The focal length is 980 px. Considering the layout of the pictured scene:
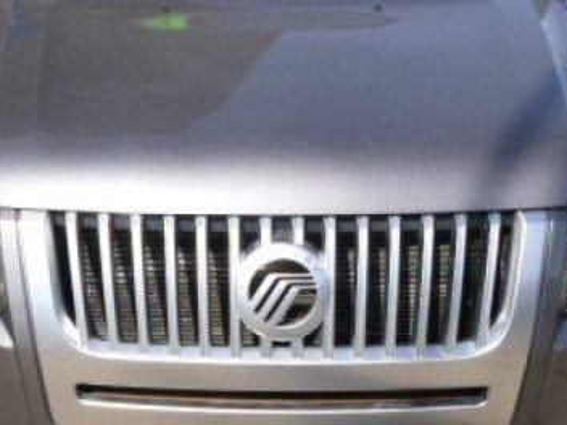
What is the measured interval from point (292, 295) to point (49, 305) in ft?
1.57

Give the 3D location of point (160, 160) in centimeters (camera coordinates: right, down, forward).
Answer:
(-24, -10, 192)

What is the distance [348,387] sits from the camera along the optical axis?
194 cm

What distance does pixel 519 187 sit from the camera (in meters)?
1.96

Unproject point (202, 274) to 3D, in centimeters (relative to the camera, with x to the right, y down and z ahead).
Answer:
(-16, 12, 189)

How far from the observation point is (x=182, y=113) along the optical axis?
2063 millimetres

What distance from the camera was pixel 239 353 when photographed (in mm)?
1920

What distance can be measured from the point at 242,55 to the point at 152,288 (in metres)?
0.69

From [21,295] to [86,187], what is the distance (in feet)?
0.82

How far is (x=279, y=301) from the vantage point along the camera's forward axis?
1886 mm

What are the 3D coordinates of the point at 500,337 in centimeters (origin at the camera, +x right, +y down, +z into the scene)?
(42, 24, 196)

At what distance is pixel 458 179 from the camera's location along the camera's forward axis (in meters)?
1.95

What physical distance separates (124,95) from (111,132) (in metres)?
0.17

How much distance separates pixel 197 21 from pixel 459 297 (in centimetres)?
106

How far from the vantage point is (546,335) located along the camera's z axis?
198 centimetres

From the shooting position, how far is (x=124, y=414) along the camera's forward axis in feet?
6.42

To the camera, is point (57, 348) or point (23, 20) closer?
point (57, 348)

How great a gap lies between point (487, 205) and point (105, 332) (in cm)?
78

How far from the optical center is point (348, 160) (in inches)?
76.5
